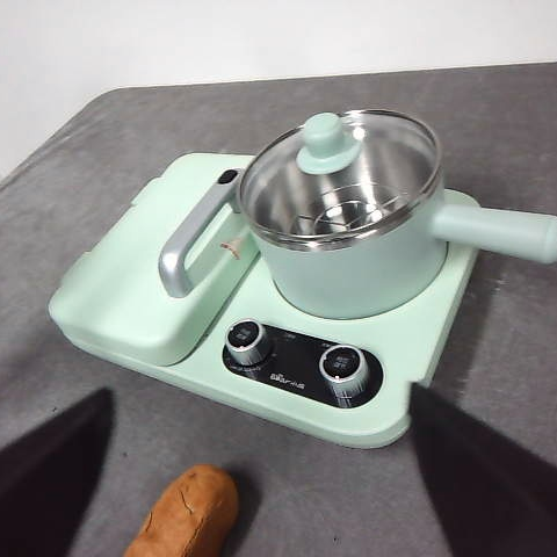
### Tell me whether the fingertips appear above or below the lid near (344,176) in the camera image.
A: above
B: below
B: below

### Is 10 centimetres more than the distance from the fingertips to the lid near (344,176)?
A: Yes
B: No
B: No

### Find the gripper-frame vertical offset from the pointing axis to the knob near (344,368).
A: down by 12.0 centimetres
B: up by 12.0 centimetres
A: down by 12.0 centimetres

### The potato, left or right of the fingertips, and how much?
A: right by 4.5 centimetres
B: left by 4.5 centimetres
B: left by 4.5 centimetres

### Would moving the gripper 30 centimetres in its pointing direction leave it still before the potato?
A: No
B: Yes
A: No

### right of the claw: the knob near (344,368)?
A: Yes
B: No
A: Yes

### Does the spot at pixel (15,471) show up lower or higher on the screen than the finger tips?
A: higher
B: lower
B: lower

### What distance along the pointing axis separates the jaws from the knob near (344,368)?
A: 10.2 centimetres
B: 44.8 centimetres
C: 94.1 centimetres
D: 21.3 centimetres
D: 21.3 centimetres

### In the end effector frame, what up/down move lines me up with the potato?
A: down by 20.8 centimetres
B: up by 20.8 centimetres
A: down by 20.8 centimetres

